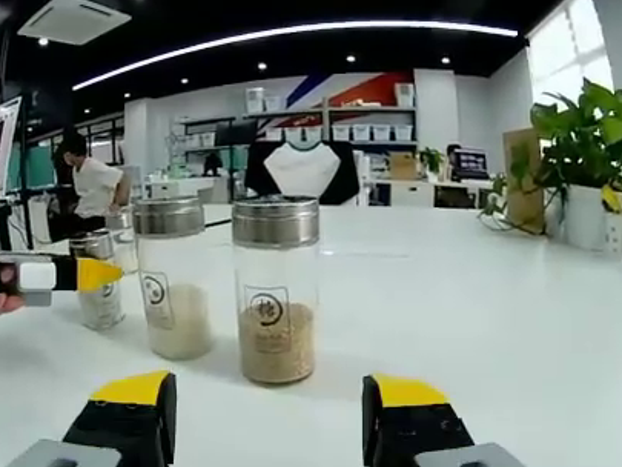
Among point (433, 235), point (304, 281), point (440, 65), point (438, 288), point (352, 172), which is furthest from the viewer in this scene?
point (440, 65)

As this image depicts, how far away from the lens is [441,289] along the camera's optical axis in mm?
363

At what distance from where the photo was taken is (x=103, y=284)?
0.23 meters

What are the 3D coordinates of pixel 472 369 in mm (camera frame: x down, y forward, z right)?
(100, 206, 124)

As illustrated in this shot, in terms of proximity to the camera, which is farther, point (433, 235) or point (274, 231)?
point (433, 235)

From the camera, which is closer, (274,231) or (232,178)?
(274,231)

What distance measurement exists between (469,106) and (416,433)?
18.811 feet

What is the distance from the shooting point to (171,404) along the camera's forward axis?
0.09 metres

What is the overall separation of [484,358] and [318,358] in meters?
0.13

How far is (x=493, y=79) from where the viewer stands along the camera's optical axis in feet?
14.01

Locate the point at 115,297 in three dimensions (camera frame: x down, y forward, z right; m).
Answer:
(0.060, 0.256, -0.179)

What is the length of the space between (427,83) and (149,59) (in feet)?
13.98

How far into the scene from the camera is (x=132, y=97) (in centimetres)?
496.3

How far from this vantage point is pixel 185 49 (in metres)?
3.57

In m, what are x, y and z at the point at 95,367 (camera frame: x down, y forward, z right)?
(0.105, 0.191, -0.160)

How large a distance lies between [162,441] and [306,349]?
134mm

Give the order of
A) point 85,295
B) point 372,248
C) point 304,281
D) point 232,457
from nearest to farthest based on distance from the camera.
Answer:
1. point 232,457
2. point 304,281
3. point 85,295
4. point 372,248

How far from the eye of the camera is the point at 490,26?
2801 millimetres

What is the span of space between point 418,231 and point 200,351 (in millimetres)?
576

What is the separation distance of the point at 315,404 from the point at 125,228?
34.7cm

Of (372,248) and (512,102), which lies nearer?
(372,248)

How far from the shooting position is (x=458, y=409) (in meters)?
0.17

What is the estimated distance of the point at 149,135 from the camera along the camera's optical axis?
16.899 feet
